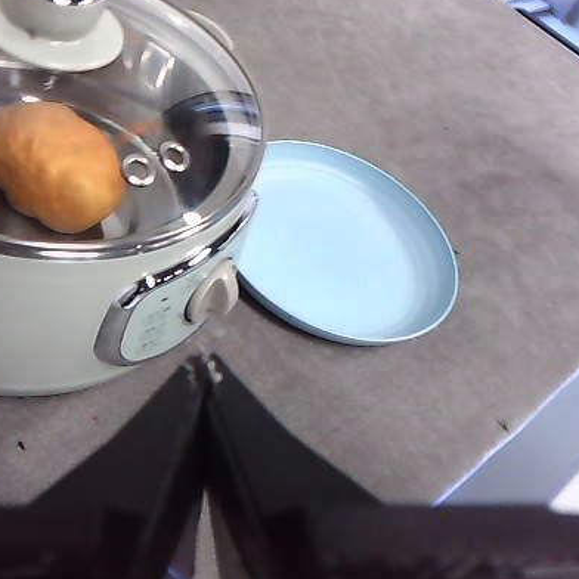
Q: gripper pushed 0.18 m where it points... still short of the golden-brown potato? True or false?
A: true
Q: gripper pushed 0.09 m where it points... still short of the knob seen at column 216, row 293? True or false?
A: true
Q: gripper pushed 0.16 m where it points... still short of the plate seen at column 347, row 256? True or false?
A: true
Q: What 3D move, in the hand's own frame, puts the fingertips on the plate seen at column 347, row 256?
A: 0.112 m right, then 0.120 m down, then 0.367 m forward
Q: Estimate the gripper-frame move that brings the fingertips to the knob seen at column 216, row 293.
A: 0.007 m right, then 0.074 m down, then 0.198 m forward
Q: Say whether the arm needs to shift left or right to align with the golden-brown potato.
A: left
